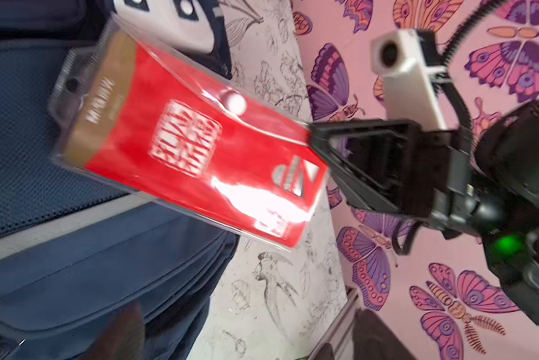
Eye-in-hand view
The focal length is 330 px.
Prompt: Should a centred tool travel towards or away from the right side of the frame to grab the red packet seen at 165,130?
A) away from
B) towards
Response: A

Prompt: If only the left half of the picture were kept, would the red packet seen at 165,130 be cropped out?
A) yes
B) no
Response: B

